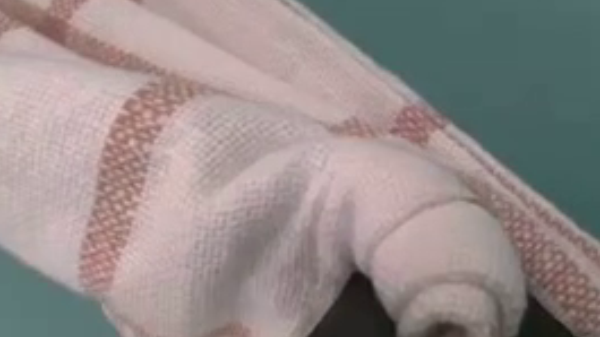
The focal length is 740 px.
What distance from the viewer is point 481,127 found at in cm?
11.7

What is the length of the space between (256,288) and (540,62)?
56mm

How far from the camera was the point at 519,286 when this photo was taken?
0.289 ft

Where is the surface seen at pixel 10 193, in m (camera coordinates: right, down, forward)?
(-0.049, 0.004, 0.128)

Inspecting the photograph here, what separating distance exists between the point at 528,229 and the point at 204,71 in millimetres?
60

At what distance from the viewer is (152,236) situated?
4.62 inches

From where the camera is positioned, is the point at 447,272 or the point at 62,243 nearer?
the point at 447,272

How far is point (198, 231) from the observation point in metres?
0.114

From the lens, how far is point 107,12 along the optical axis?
136 millimetres

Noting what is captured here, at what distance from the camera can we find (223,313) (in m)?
0.119

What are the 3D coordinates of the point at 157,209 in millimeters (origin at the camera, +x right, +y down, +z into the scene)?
(-22, 6, 117)

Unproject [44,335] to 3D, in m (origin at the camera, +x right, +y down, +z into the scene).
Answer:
(-0.052, 0.034, 0.151)

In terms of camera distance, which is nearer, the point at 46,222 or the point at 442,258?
the point at 442,258

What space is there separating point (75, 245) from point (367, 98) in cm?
5.4

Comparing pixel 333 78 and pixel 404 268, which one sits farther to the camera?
pixel 333 78

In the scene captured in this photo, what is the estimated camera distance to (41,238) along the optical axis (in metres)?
0.128

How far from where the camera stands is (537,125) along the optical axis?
113 millimetres

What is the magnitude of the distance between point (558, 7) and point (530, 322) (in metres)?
0.051

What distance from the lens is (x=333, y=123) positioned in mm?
119

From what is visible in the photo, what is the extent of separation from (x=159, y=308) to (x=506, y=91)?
0.065m
